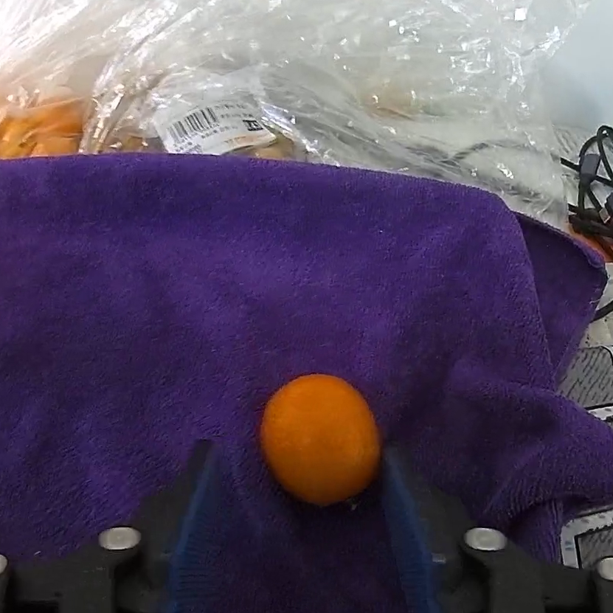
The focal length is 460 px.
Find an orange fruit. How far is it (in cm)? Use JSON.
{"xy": [319, 432], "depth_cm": 11.3}
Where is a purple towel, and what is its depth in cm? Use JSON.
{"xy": [85, 319], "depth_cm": 16.2}
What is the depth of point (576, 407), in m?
0.10
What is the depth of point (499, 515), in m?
0.10
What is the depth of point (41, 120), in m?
0.21
